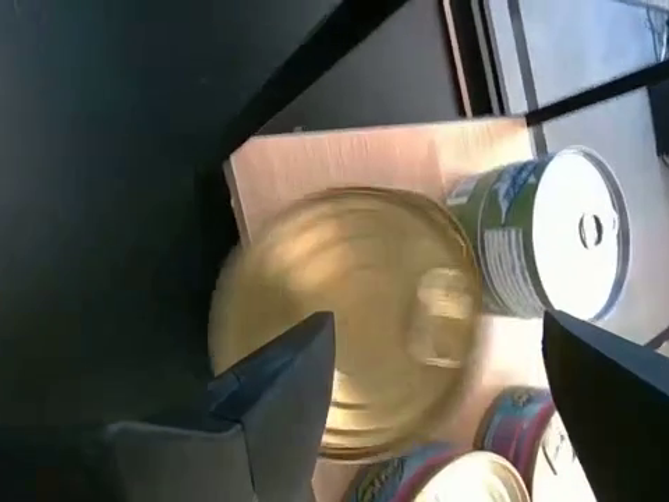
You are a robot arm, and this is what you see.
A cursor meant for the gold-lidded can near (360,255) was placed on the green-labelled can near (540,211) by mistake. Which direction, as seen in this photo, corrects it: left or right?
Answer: Left.
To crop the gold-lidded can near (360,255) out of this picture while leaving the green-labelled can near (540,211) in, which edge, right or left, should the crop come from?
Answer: Left.
